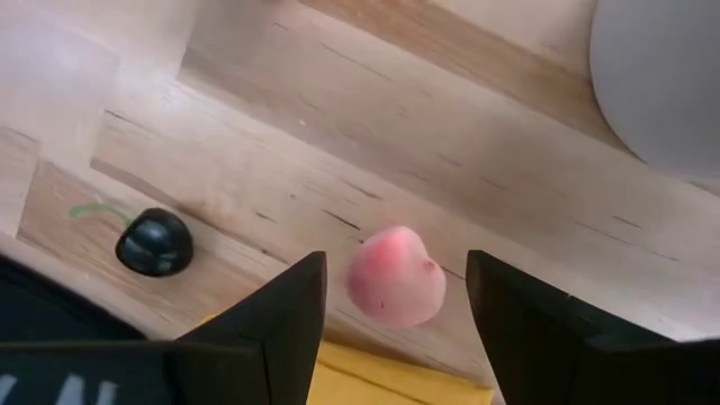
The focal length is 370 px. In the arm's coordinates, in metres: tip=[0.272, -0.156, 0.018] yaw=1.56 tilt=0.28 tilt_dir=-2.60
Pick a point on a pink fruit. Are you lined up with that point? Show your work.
Pink fruit: pixel (395, 277)
Spot straight below the gripper: (403, 255)
Offset right in the image ≈ -0.003 m
Offset up in the image ≈ -0.007 m
Image right, in the arm's axes = (cos(yaw), sin(yaw)) = (cos(1.56), sin(1.56)) = (0.011, 1.000)
Image up, in the arm's axes = (-sin(yaw), cos(yaw)) = (-1.000, 0.011)
Move = offset right * image right + offset up * image up = -0.003 * (0.011, 1.000) + (-0.007) * (-1.000, 0.011) = (0.007, -0.003) m
New position = tip + move = (0.272, -0.156) + (0.007, -0.003) = (0.279, -0.159) m
Length of the move = sqrt(0.007^2 + (-0.003)^2) = 0.008 m
Lined up (within 0.02 m)? 0.008 < 0.02, so yes
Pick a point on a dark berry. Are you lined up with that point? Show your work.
Dark berry: pixel (154, 243)
Spot straight below the gripper: (403, 255)
Offset right in the image ≈ -0.087 m
Offset up in the image ≈ 0.002 m
Image right, in the arm's axes = (cos(yaw), sin(yaw)) = (cos(1.56), sin(1.56)) = (0.011, 1.000)
Image up, in the arm's axes = (-sin(yaw), cos(yaw)) = (-1.000, 0.011)
Move = offset right * image right + offset up * image up = -0.087 * (0.011, 1.000) + 0.002 * (-1.000, 0.011) = (-0.003, -0.087) m
New position = tip + move = (0.272, -0.156) + (-0.003, -0.087) = (0.269, -0.243) m
Length of the move = sqrt((-0.003)^2 + (-0.087)^2) = 0.087 m
Lined up (within 0.02 m)? 0.087 >= 0.02, so no
